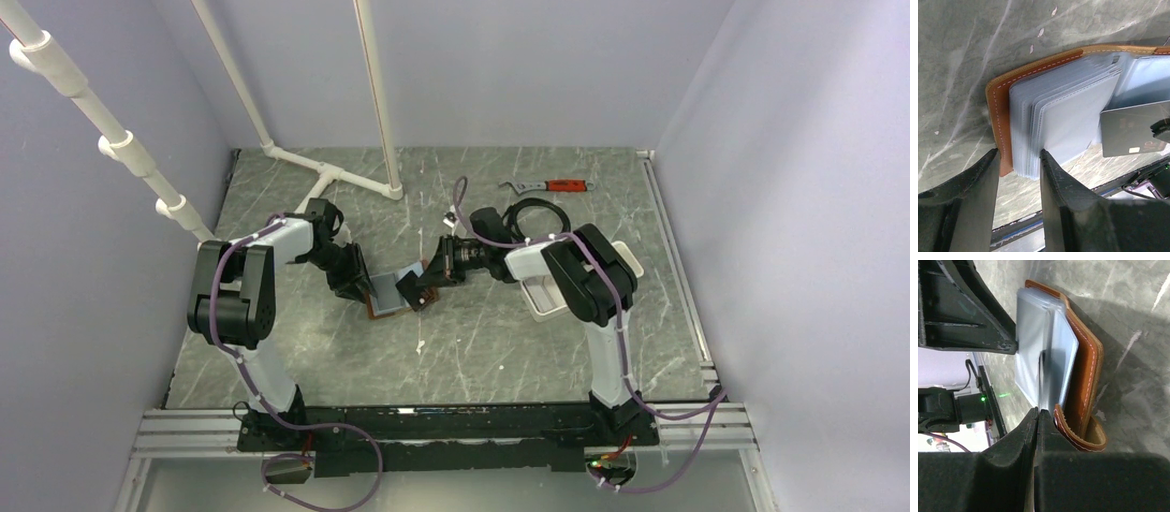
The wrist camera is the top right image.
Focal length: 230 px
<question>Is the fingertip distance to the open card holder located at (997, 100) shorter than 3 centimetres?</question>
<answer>Nope</answer>
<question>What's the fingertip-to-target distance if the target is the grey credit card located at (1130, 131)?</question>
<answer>Approx. 0.093 metres</answer>
